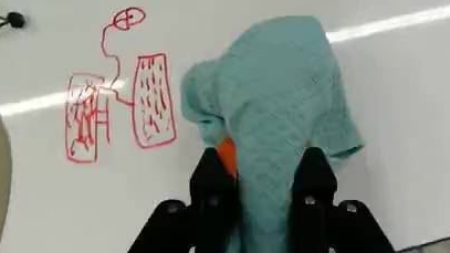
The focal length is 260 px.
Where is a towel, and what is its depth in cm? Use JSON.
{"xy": [270, 93], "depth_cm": 13.0}
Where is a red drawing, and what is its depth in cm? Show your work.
Location: (150, 106)
Opposite edges: (67, 90), (167, 78)
Span in the image = √((167 − 67)² + (90 − 78)²) = 101 px
True span ≈ 11.0 cm
Distance = focal length × true span / span in the image = 260 × 11.0 / 101 = 28.3 cm
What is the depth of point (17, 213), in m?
0.250
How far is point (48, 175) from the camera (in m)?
0.259
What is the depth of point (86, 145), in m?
0.266
